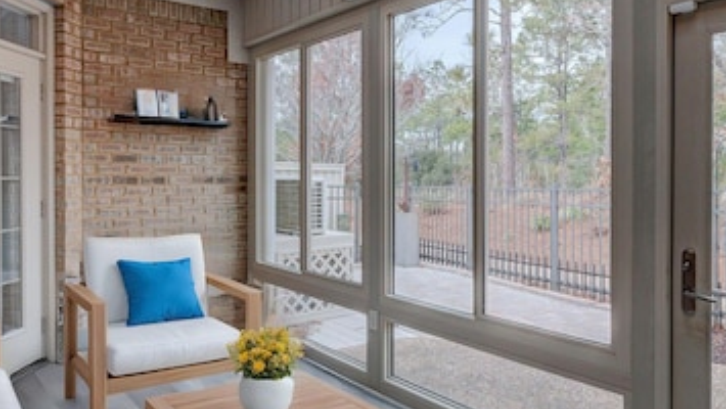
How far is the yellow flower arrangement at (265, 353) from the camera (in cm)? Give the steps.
Opposite edges: (228, 352), (303, 352)
Real size ≈ 25.9 cm
Apparent size = 303 − 228 = 75 px
Focal length ≈ 630 px
Distance = focal length × real size ÷ apparent size = 630 × 25.9 ÷ 75 = 217.6 cm
